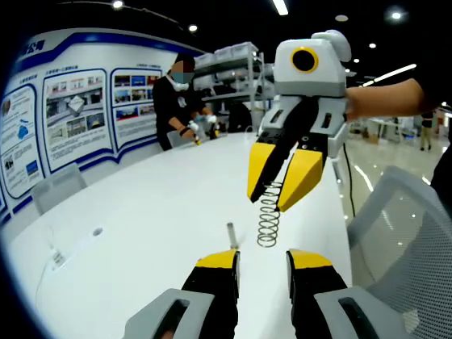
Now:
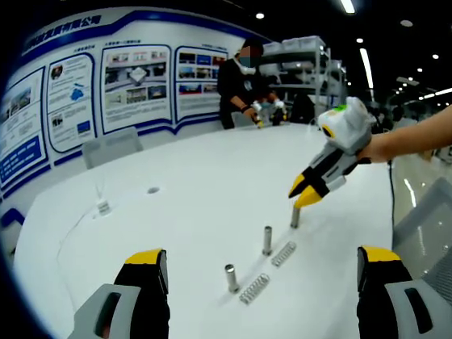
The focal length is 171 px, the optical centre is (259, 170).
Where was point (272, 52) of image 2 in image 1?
[205, 64]
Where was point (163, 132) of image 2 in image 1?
[106, 163]
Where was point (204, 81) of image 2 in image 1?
[140, 103]
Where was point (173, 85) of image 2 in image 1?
[111, 112]
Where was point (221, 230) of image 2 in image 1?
[165, 265]
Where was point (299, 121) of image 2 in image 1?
[237, 130]
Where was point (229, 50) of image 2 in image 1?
[163, 67]
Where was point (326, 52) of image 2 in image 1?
[259, 57]
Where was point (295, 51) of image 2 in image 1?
[228, 60]
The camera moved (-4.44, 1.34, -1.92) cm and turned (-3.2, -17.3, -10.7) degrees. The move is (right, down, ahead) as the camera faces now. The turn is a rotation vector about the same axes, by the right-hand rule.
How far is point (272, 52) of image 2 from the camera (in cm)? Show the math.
In image 1: (205, 64)
Lens distortion: too large to triangulate
Depth ~ 218.2 cm
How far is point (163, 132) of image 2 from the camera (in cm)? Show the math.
In image 1: (106, 163)
Lens distortion: too large to triangulate
Depth ~ 193.4 cm
